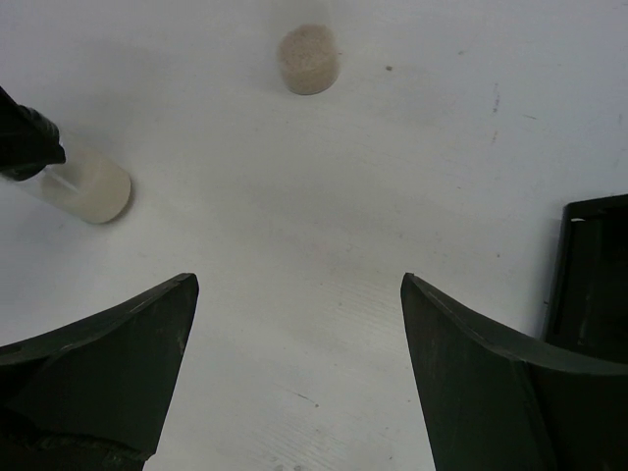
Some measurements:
| forward reach from the gripper tips to the long black tray at (x=594, y=274) | 0.070 metres |
| the long black tray at (x=594, y=274) left/right of gripper | Right |
